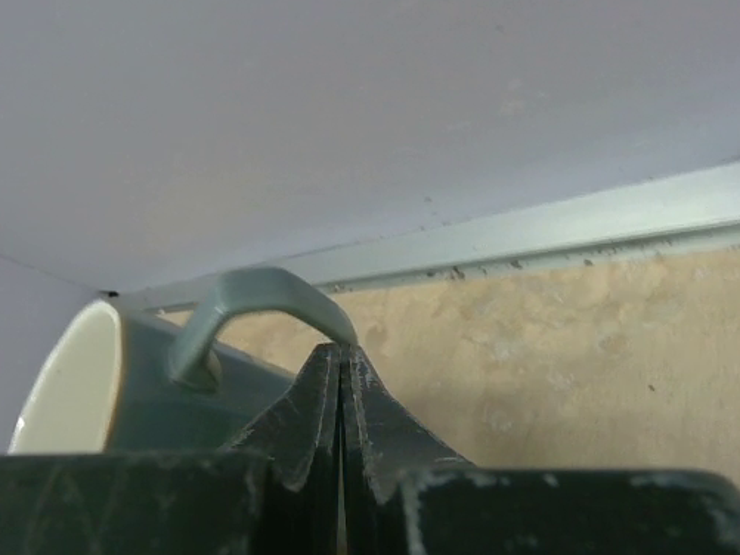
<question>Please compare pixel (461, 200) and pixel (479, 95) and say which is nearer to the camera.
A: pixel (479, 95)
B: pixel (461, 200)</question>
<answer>A</answer>
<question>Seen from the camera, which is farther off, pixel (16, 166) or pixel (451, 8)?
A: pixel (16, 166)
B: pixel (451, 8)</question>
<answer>A</answer>
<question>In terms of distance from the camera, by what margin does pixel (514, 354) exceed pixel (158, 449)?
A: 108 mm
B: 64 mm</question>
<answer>B</answer>
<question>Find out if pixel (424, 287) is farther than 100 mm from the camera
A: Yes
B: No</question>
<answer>A</answer>
